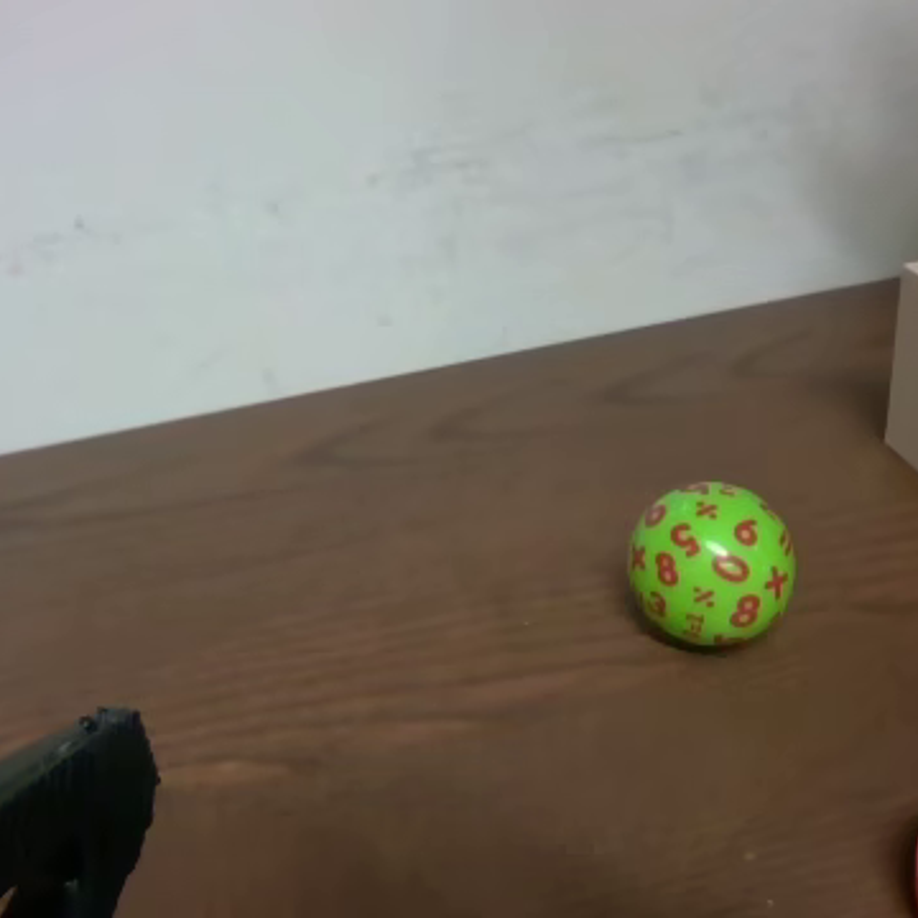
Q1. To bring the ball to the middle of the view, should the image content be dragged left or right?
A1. Left

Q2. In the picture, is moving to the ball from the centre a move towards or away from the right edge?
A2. Towards

